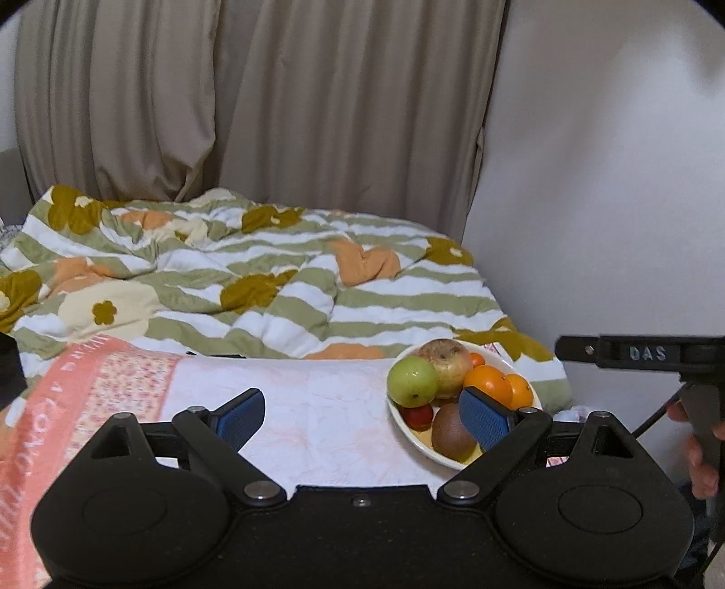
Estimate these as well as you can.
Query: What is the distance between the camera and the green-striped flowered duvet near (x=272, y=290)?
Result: 78.4 centimetres.
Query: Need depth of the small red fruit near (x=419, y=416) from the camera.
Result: 35.0 centimetres.
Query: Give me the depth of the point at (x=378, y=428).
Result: 36.0 centimetres.
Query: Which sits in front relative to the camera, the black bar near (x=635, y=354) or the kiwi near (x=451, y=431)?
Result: The black bar.
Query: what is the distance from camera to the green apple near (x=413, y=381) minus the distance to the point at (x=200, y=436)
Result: 24.8 centimetres.
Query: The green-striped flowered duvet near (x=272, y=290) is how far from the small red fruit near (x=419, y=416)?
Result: 54.0 centimetres.
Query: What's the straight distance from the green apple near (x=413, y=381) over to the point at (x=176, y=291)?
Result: 65.8 centimetres.
